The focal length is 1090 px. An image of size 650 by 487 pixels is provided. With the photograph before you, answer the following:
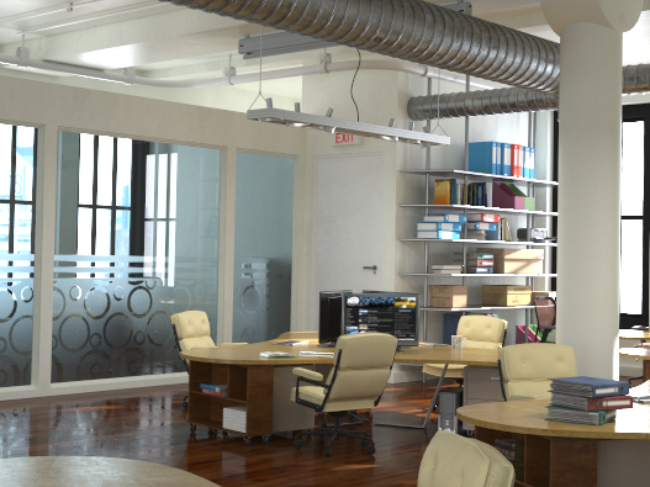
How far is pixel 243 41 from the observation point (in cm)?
1246

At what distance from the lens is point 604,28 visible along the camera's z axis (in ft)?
31.8

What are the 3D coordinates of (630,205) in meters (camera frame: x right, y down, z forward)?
(5.93, -0.76, 22.26)

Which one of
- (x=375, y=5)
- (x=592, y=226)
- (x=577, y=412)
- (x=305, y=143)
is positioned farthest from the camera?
(x=305, y=143)

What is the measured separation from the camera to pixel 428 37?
9.19 metres

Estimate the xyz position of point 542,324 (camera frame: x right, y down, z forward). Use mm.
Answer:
(2876, 1087, 15152)

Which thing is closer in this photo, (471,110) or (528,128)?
(471,110)

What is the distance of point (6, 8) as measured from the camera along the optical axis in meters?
12.3

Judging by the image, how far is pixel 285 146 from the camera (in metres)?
15.1

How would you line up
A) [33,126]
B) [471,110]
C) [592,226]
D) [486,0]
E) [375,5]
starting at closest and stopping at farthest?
[375,5], [592,226], [486,0], [33,126], [471,110]

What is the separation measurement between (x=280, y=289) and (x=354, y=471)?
6.81 metres

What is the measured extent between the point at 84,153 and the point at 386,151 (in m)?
4.18

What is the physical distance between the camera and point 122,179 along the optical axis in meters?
12.9

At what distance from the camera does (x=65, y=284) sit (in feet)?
40.2

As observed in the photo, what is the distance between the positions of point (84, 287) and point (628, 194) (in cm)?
1318

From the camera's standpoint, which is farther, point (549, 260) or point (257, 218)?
point (549, 260)

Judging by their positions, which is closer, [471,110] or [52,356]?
[52,356]

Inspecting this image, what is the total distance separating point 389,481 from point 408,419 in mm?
3127

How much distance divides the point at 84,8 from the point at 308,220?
4.62 meters

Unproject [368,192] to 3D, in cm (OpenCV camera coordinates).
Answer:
(56, -68, 1479)

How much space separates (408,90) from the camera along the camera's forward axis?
48.2 feet

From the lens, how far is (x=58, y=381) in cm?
1219

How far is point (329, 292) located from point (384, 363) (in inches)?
71.5
